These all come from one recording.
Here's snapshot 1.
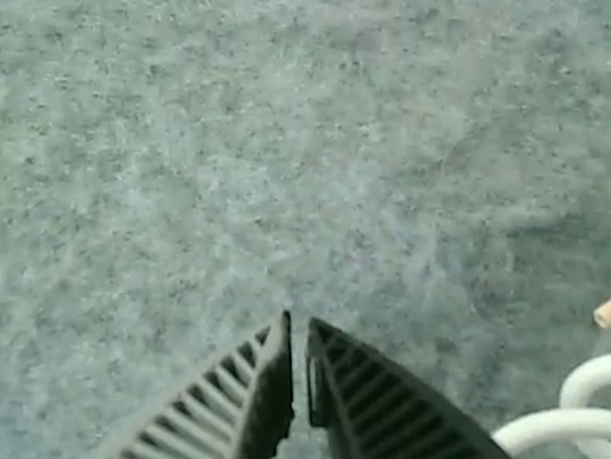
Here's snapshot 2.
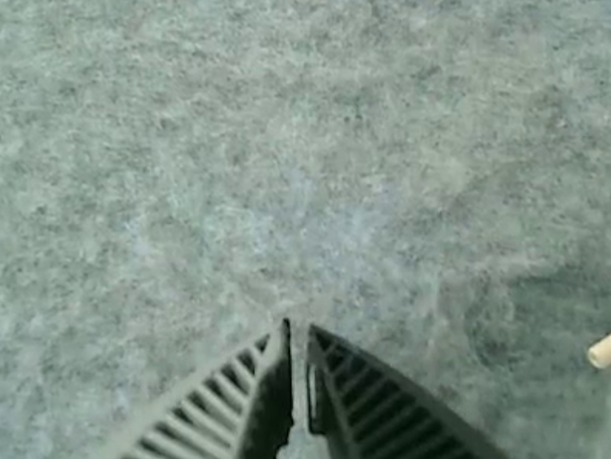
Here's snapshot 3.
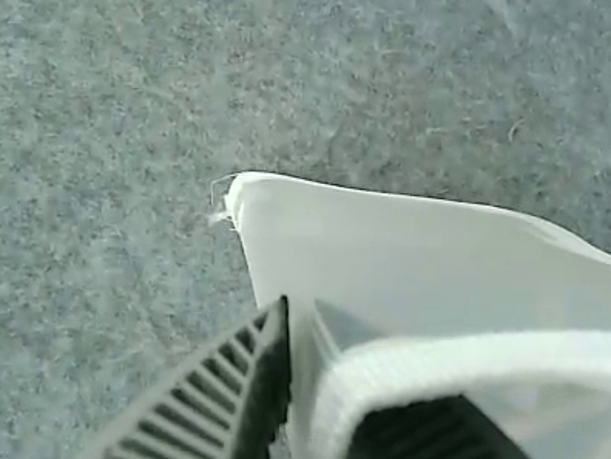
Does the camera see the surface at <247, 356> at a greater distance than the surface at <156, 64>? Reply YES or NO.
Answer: NO.
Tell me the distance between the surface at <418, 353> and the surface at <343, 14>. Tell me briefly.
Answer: Roughly 0.245m.
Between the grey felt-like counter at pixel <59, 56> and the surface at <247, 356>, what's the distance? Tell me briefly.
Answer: Approximately 0.216m.
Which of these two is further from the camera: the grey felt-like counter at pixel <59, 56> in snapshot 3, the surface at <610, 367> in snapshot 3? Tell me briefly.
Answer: The grey felt-like counter at pixel <59, 56> in snapshot 3 is farther.
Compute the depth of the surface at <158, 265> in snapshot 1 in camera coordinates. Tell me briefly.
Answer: The surface at <158, 265> in snapshot 1 sits about 0.190m away.
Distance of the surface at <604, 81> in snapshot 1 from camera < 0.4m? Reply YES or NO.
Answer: YES.
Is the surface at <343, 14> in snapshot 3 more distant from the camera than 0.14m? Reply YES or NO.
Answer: YES.
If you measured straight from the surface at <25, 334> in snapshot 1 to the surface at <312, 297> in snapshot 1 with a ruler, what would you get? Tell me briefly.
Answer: Estimated: 0.075m.
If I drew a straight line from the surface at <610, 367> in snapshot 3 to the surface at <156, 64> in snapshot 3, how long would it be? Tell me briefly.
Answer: Close to 0.235m.
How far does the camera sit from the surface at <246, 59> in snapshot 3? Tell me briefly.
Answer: It's roughly 0.307m from the lens.
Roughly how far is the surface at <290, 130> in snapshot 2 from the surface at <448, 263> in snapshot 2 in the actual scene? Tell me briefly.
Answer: approx 0.064m
